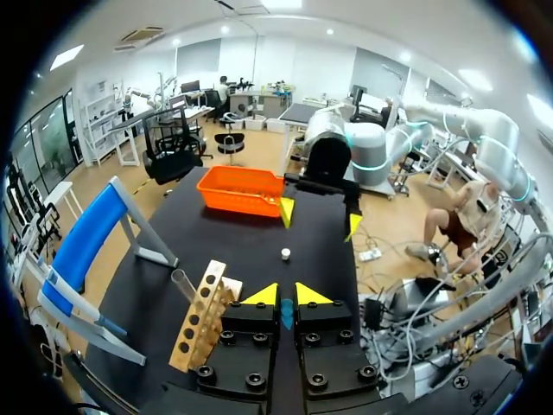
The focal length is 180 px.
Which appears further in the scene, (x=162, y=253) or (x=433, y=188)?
(x=433, y=188)

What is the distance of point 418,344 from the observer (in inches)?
27.55

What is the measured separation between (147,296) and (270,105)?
385.8 cm

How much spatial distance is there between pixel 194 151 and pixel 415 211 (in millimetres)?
2784

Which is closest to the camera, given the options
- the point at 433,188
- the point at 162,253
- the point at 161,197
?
the point at 162,253

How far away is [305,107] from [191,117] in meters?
1.521

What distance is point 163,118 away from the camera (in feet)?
4.820

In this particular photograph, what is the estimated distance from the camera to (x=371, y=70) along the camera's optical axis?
3.281 m

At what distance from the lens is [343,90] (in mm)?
3821

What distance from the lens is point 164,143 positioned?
4.496ft

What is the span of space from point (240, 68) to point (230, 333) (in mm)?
5478

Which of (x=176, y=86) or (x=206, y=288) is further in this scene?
(x=176, y=86)

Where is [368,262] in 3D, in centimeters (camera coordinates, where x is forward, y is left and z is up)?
(143.4, -71.2, -39.2)

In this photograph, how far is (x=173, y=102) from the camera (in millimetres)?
1535

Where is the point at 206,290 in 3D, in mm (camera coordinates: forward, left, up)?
(348, 172, -160)

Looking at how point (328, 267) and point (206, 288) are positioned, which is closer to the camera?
point (206, 288)

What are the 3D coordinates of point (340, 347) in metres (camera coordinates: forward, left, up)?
(0.066, -0.025, -0.061)

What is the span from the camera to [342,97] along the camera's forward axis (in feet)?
12.980

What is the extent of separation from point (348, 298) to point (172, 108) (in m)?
1.871

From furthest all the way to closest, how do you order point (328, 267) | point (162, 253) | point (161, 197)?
1. point (161, 197)
2. point (328, 267)
3. point (162, 253)

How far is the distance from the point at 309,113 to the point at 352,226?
2.093 m

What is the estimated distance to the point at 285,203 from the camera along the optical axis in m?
0.260

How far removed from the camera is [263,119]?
3.315 meters
